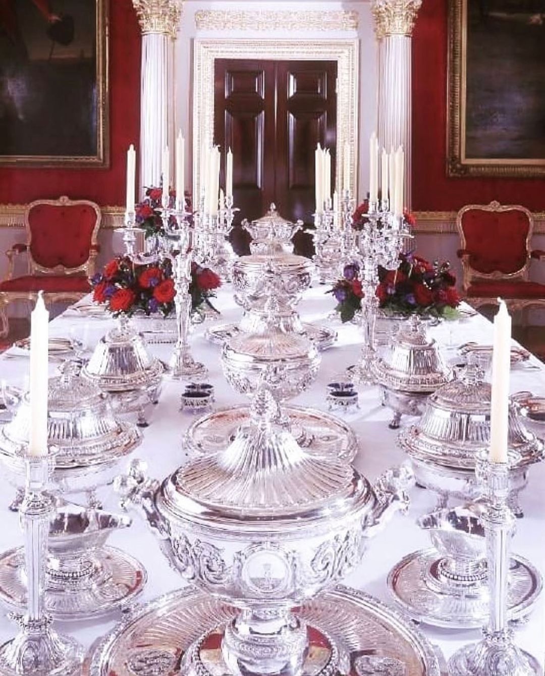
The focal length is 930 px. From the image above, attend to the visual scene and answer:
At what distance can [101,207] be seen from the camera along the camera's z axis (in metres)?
7.77

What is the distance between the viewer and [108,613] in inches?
47.6

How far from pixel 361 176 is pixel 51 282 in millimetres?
2711

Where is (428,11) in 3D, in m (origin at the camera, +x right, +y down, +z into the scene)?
(1.28, -2.67, 7.60)

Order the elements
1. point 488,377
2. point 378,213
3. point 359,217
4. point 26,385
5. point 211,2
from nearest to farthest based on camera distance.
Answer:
point 26,385 < point 488,377 < point 378,213 < point 359,217 < point 211,2

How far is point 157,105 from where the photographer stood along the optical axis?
7391 mm

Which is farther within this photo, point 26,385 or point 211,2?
point 211,2

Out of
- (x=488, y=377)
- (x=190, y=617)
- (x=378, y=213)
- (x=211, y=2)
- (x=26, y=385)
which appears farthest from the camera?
(x=211, y=2)

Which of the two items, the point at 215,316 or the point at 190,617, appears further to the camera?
the point at 215,316

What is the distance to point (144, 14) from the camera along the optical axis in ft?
24.1

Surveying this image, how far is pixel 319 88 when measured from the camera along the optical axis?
25.3 ft

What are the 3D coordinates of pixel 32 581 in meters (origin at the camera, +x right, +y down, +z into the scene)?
(-0.26, 0.27, 1.02)

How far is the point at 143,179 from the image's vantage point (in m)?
7.61

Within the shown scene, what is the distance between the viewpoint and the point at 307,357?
6.58 feet

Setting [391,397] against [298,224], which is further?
[298,224]

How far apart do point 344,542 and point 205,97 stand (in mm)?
7064

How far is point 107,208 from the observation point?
306 inches

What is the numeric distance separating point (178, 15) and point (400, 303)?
16.8 feet

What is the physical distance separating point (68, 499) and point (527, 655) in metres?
0.83

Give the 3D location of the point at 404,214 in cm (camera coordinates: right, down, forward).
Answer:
(52, -48, 364)

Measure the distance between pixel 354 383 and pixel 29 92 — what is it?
6059mm

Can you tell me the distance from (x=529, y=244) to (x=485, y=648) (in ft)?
22.6

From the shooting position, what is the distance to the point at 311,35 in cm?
760
